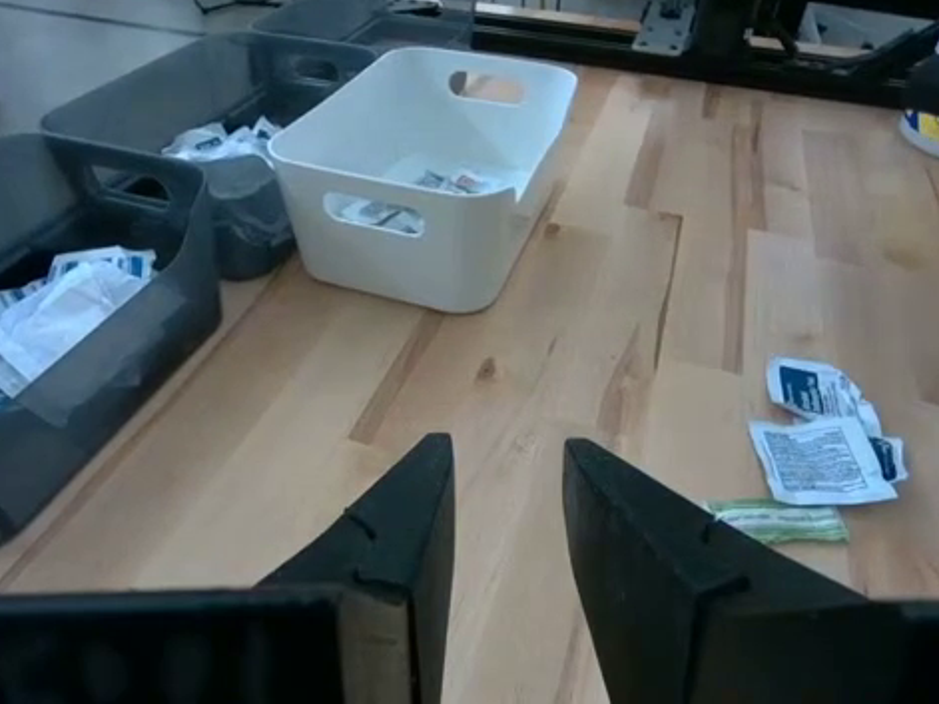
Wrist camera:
How wide does the hand have to open to take the white packet near 820,463? No need to be exact.
=> 5 centimeters
what is distance of the white packet near 820,463 to the camera
No need to be exact.
=> 29 centimeters
